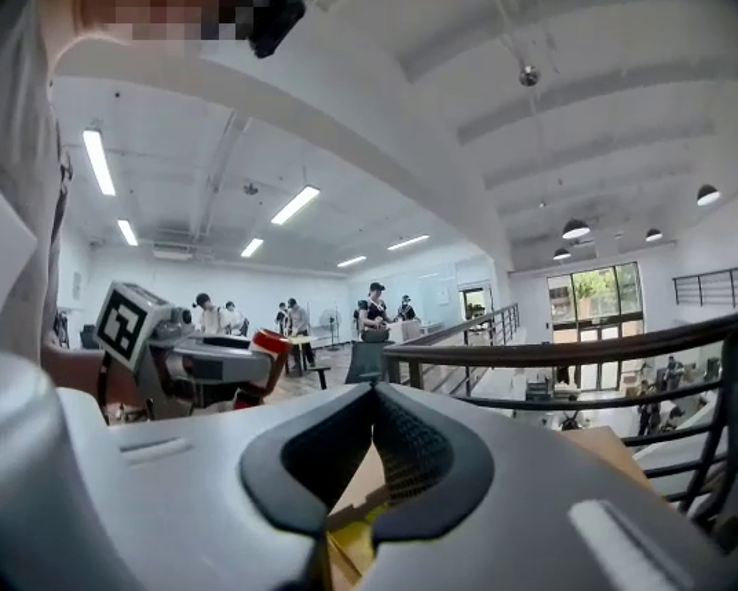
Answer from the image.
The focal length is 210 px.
[request] Along the optical axis, what's the offset from the spot at pixel [461, 390] to the spot at pixel [196, 281], in m? No need to be exact.
[reply] 2.9 m
[request] Along the optical axis, what's the offset from the spot at pixel [433, 104] to the spot at pixel [490, 261], in m? No need to be exact.
[reply] 2.6 m
[request] Along the optical axis, what's the offset from the spot at pixel [514, 166] to the spot at pixel [391, 258], in m? No need to be exact.
[reply] 3.5 m
[request] Along the viewing direction, how far away is the spot at pixel [525, 126], in m? No need to be exact.
[reply] 2.1 m
[request] what's the real distance the spot at pixel [196, 281] to the spot at pixel [433, 104]
Give it in m. No need to be exact.
[reply] 6.6 m
[request] Distance from the spot at pixel [525, 126] to the spot at pixel [461, 390], in m? No need to be exact.
[reply] 3.9 m
[request] What's the 3D distance the spot at pixel [490, 261] to the spot at pixel [514, 166], in m? No need to be exact.
[reply] 2.3 m
